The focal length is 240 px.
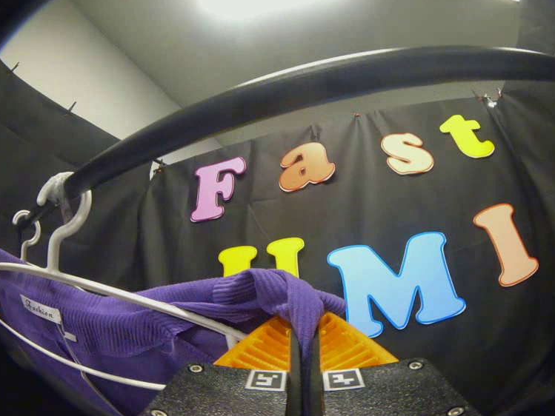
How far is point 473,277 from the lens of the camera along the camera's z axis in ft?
1.43

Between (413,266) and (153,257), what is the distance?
0.96 meters

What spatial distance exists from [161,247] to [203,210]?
0.27m

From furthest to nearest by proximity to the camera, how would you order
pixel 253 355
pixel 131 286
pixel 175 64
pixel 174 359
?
1. pixel 175 64
2. pixel 131 286
3. pixel 174 359
4. pixel 253 355

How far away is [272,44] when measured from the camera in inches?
63.00

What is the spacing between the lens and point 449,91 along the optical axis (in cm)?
175.6

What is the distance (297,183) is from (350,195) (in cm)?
21.3

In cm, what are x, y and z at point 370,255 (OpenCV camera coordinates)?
(25.1, 15.1, 60.1)

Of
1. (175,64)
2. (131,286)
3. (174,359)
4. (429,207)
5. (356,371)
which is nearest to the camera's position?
(356,371)

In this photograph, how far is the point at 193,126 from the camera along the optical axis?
0.273 feet

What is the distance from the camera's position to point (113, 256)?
84.6 cm

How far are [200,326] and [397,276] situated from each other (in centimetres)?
54.7

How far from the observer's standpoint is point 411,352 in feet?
1.31

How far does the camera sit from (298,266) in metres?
0.69

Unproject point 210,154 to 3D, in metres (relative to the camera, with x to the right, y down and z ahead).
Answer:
(-0.352, -0.310, 1.175)

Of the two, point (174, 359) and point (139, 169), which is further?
point (139, 169)

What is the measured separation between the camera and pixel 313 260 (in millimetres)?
674

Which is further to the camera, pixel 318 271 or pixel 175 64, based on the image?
pixel 175 64

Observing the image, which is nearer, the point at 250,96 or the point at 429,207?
the point at 250,96

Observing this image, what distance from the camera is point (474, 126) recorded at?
0.67m

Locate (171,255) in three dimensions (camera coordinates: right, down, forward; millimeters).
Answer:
(-447, 228, 911)

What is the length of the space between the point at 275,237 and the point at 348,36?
198.0cm

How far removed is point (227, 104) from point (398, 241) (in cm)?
63.9
